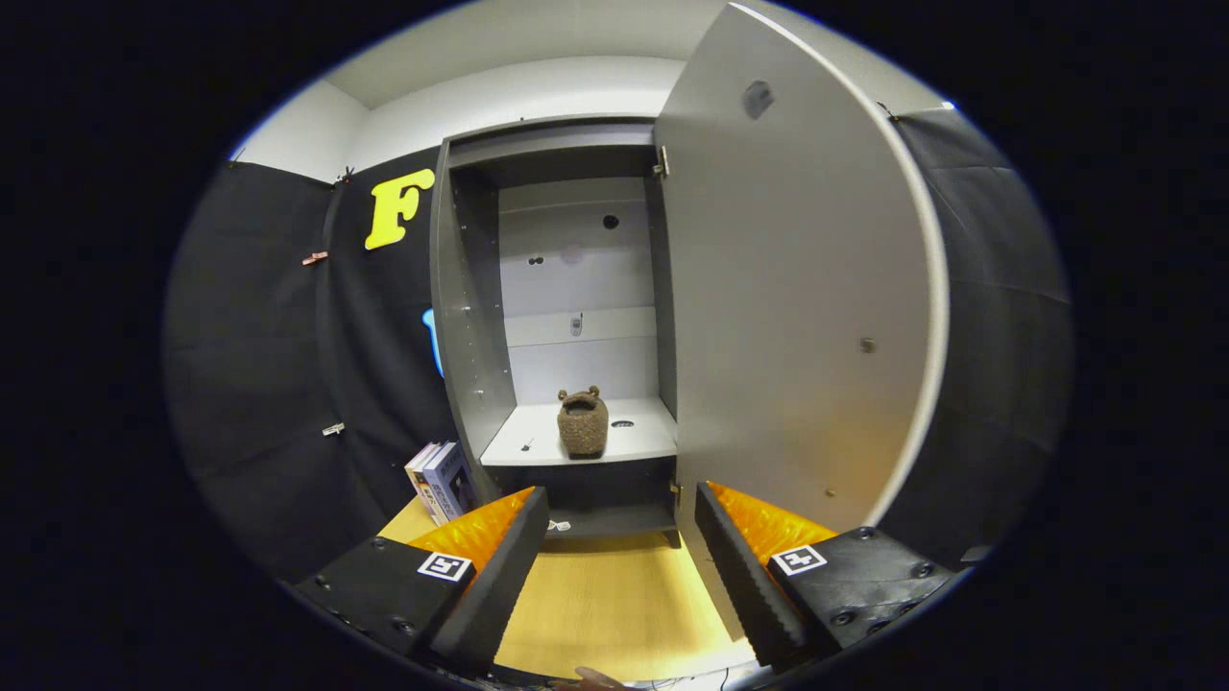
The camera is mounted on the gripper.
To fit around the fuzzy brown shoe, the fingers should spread 0.08m.
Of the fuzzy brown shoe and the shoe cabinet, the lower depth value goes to the fuzzy brown shoe.
